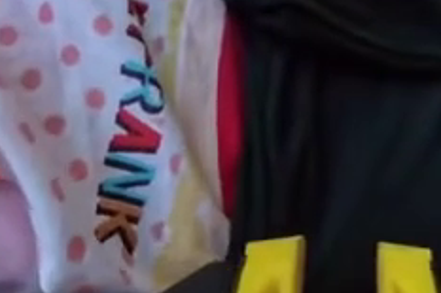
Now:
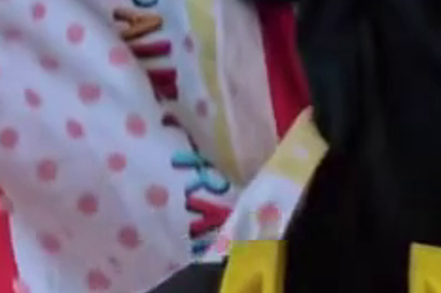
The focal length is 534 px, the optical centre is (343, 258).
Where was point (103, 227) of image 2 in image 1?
[36, 106]
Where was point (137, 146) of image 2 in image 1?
[96, 43]
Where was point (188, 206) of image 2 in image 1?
[118, 118]
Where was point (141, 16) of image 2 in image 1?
out of view
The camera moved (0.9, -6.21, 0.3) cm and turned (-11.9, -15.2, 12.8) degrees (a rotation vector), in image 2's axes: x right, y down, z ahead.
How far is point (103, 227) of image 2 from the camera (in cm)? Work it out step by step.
Same point in image 1: (36, 106)
Lens distortion: too large to triangulate
Depth ≈ 18.5 cm
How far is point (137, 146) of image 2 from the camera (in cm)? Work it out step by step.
Same point in image 1: (96, 43)
Lens distortion: too large to triangulate
Depth ≈ 18.4 cm
